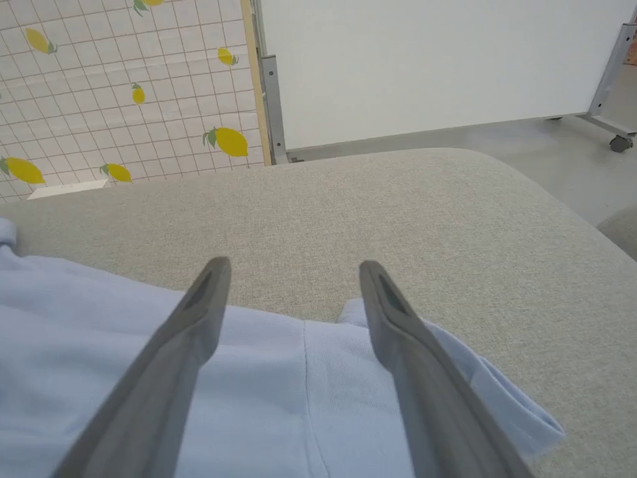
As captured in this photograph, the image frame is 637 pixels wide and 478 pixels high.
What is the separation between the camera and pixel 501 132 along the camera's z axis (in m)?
1.308

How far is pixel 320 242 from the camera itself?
29.9 centimetres

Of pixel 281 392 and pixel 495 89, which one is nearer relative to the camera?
pixel 281 392

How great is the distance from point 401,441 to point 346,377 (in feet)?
0.135

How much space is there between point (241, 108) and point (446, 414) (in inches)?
34.98

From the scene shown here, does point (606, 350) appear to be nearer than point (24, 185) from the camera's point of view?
Yes

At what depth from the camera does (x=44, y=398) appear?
177mm

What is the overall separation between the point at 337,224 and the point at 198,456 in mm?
218

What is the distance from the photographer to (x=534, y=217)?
346mm

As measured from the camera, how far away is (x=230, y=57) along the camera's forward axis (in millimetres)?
758

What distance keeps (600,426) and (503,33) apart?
1174 mm

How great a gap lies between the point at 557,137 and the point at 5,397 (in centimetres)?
157.8

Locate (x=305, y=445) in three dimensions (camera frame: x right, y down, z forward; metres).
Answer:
(-0.007, 0.110, 0.174)

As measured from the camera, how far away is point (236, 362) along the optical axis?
0.192 meters

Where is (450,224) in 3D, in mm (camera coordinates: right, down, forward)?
(125, -14, 326)

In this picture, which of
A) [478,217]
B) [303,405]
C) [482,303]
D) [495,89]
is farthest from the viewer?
[495,89]

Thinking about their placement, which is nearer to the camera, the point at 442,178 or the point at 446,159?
the point at 442,178

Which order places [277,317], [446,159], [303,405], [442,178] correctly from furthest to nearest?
[446,159], [442,178], [277,317], [303,405]

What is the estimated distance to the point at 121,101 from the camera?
0.762 m

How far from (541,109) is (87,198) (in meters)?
1.427

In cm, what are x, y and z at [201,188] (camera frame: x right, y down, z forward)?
(-14.5, -6.2, 39.3)

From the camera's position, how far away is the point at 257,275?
26.6 centimetres

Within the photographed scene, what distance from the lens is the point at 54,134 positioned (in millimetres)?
775
